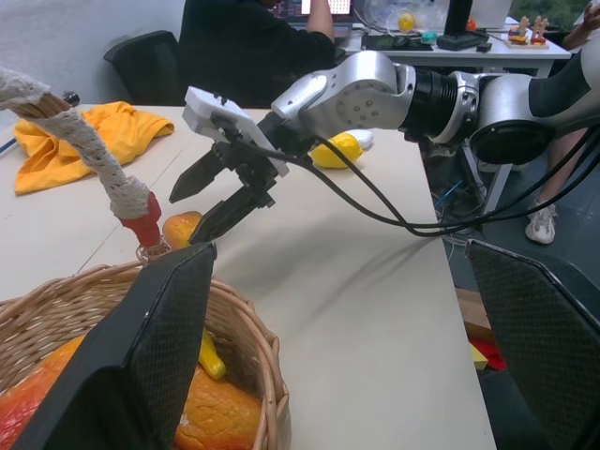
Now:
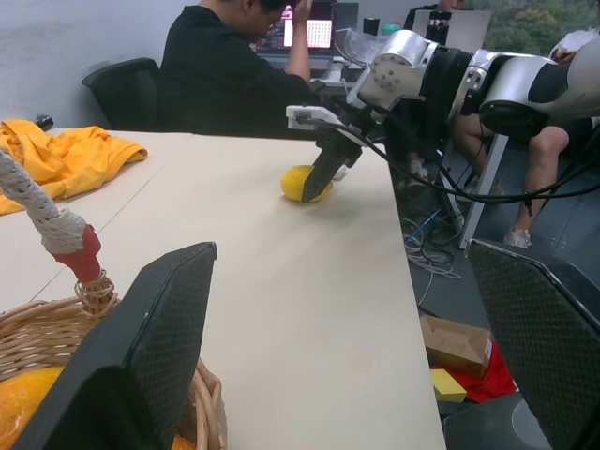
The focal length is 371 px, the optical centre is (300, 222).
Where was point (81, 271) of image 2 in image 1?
[144, 236]
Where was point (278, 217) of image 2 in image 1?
[309, 187]
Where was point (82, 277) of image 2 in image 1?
[145, 241]
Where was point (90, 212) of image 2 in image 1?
hidden
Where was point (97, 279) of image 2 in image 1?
[158, 244]
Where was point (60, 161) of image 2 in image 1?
hidden
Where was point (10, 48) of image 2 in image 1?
[35, 24]
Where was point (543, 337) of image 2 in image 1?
on the gripper
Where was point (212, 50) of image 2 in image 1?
[232, 19]
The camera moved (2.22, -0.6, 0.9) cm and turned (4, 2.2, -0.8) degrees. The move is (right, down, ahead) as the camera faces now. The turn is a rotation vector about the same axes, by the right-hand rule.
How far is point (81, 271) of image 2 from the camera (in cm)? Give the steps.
Match in image 1: (144, 236)
Lens distortion: small
Without the rotation = (144, 236) rotated by (-4, -2.2, 0.8) degrees = (126, 260)
Shift in x = 126 − 81 = 45 px
Pixels from centre = 126 − 300 = -174 px
Depth = (focal length × move right − pixels from centre × move ahead) ÷ shift = (371 × 2.22 − (-174) × 0.9) ÷ 45 = (823.62 − (-156.6)) ÷ 45 = 980.22 ÷ 45 = 21.8 cm
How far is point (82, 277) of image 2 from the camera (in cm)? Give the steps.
Match in image 1: (145, 241)
Lens distortion: small
Without the rotation = (145, 241) rotated by (-4, -2.2, 0.8) degrees = (127, 265)
Shift in x = 127 − 82 = 45 px
Pixels from centre = 127 − 300 = -173 px
Depth = (focal length × move right − pixels from centre × move ahead) ÷ shift = (371 × 2.22 − (-173) × 0.9) ÷ 45 = (823.62 − (-155.7)) ÷ 45 = 979.32 ÷ 45 = 21.8 cm
